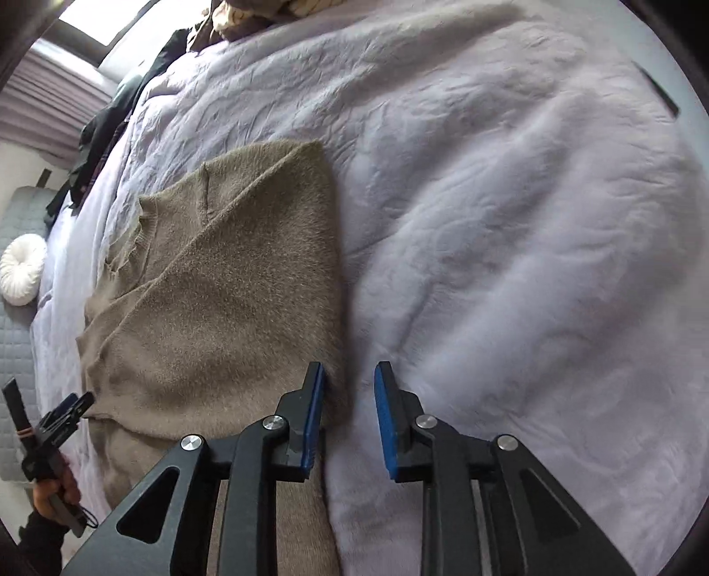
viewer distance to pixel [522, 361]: 8.9 centimetres
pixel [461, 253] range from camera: 10.8 centimetres
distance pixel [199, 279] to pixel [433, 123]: 17.0 centimetres
